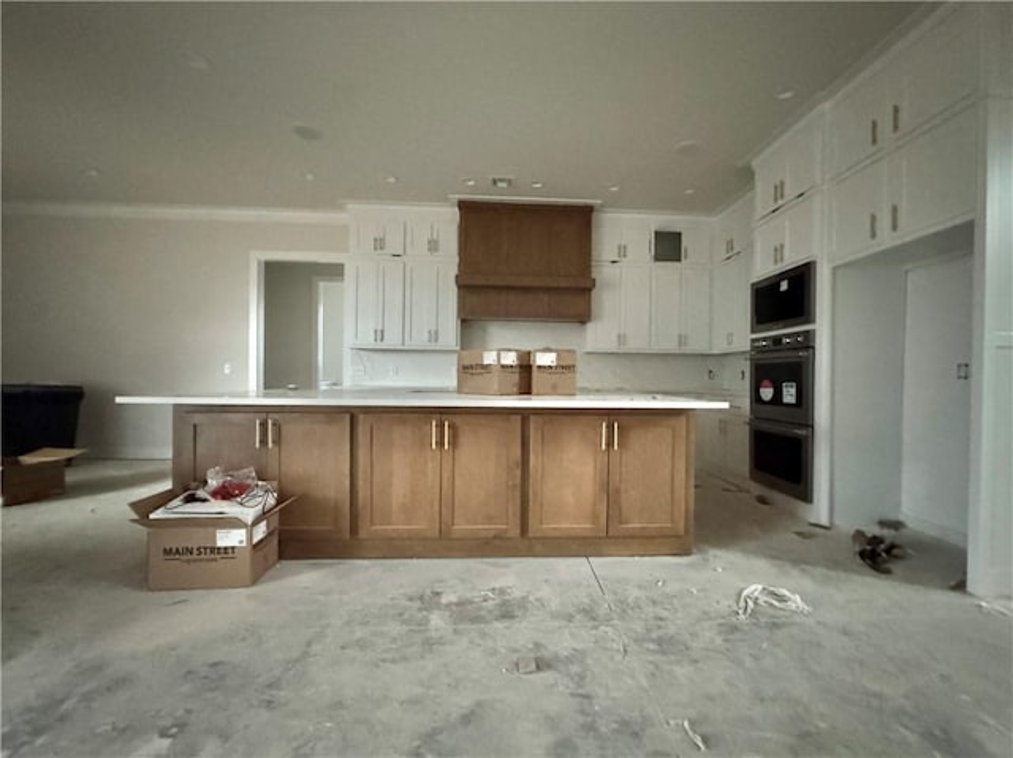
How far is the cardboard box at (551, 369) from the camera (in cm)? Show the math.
Opposite edges: (553, 348), (553, 395)
Real size ≈ 26.3 cm
Size in pixels = 395 − 348 = 47 px
Focal length ≈ 440 px
Depth = focal length × real size ÷ size in pixels = 440 × 26.3 ÷ 47 = 246.2 cm
